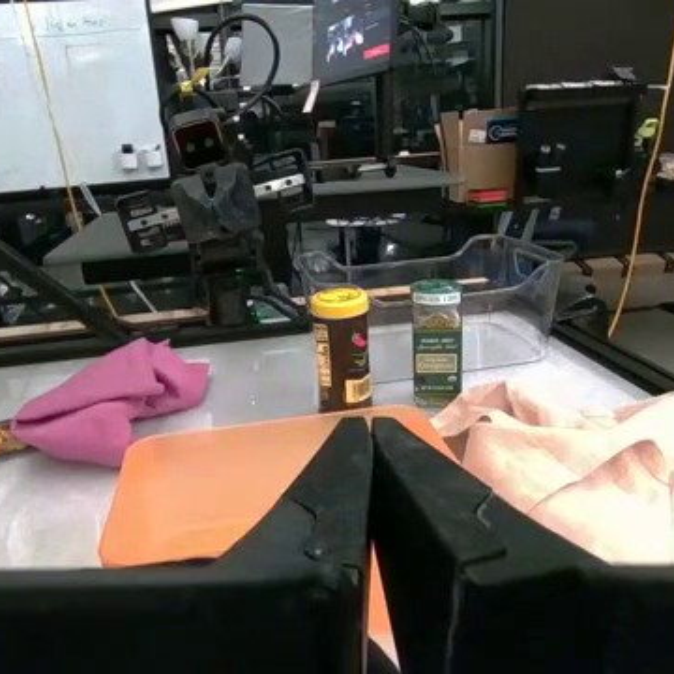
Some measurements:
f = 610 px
Q1. Which way in the image should the gripper move, vertically, to back off from the orange tray at (203, 480)? Pick up or down.
A: down
B: up
A1. B

Q2. Is the straight-line distance from the robot's fingertips to the yellow lid at (339, 302) more than 70cm?
A: Yes
B: No
A2. B

Q3. In the wrist camera image, does the yellow lid at (339, 302) need to be moved right or left to be at the orange tray at (203, 480)?
A: left
B: right
A3. A

Q4. If the gripper travels 40cm the way it's pointing, do its fingertips stop short of the point level with the orange tray at (203, 480)?
A: Yes
B: No
A4. B

